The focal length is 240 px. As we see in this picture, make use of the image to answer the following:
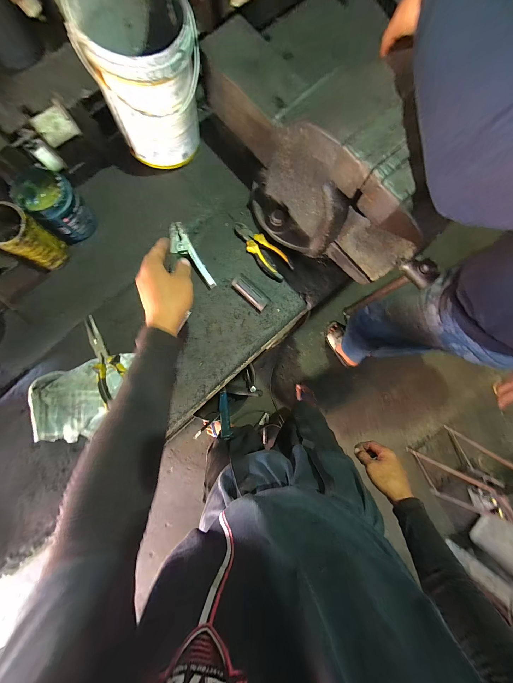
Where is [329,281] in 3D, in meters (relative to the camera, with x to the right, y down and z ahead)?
(0.165, -0.137, 0.549)

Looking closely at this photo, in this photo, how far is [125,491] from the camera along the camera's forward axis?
0.253 m

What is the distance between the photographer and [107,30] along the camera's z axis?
0.432m

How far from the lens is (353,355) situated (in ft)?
4.374

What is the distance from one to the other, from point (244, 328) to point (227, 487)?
312 millimetres

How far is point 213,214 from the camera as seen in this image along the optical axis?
0.552 m

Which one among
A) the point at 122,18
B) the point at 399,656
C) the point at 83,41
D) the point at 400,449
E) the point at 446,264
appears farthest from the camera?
the point at 400,449

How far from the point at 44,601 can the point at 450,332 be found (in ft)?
2.536

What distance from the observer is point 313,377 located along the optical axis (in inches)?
54.34

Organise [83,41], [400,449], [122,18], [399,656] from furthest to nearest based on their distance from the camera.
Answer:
[400,449], [122,18], [83,41], [399,656]

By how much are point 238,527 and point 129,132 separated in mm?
715

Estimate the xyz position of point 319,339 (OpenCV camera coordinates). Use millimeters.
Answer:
(365, -13, 1406)

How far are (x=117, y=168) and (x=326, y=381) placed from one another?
126.2cm

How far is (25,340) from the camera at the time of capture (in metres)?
0.492

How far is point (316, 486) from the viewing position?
16.54 inches

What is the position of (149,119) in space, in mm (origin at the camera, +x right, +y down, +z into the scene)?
(-193, -402, 438)

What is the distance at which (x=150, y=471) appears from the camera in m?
0.289

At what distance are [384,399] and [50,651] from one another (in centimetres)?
151.3

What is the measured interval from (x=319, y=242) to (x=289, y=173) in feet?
0.430

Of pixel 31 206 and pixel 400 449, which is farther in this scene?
pixel 400 449

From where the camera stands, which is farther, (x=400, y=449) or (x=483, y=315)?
(x=400, y=449)

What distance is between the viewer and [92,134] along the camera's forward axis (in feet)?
1.588

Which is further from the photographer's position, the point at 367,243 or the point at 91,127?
the point at 91,127
